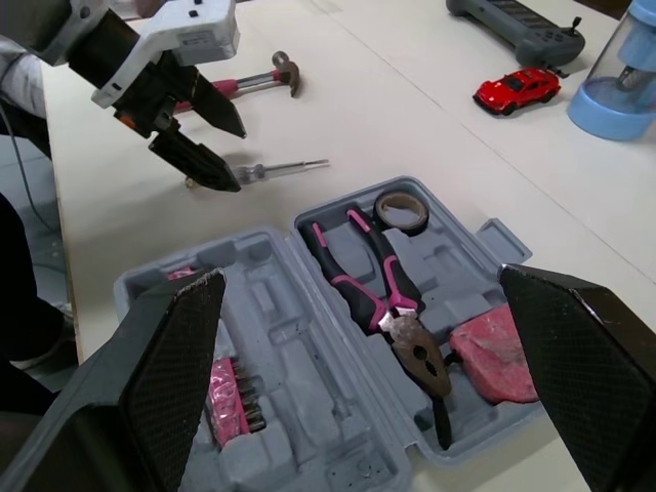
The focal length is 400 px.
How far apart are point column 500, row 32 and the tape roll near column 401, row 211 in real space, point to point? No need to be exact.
~0.37 m

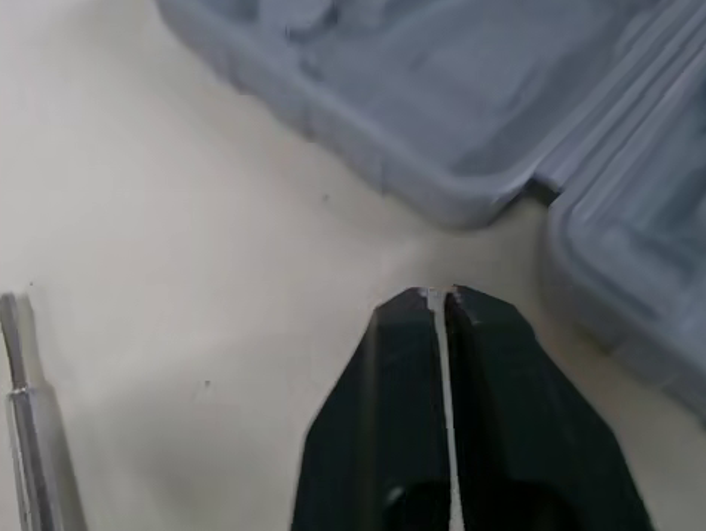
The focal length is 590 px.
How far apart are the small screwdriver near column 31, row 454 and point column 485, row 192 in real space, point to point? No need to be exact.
~0.11 m

